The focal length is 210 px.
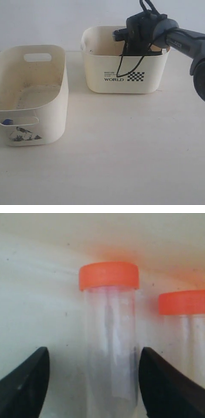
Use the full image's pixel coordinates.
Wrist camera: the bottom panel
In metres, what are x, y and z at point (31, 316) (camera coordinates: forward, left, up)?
(0.127, 0.043, -0.001)

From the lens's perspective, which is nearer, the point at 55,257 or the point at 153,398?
the point at 153,398

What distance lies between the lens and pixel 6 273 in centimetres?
12.6

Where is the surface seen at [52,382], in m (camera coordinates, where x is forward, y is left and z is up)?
(0.110, 0.026, -0.034)

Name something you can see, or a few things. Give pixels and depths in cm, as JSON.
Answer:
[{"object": "bin wall", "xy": [24, 277], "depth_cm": 12.7}]

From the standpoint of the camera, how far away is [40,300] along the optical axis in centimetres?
12.7

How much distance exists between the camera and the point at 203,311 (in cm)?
11.1

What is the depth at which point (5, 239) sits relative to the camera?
0.12 metres

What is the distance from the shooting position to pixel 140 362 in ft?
0.38

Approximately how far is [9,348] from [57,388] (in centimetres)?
3.7

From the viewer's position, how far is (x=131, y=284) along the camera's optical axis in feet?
0.36

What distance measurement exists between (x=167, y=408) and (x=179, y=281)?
80 mm

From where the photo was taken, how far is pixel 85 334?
128 millimetres

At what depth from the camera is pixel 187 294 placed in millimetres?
110

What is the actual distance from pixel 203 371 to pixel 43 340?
0.10 m

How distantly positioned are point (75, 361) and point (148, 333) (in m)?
0.05

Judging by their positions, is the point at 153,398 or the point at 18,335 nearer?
the point at 153,398
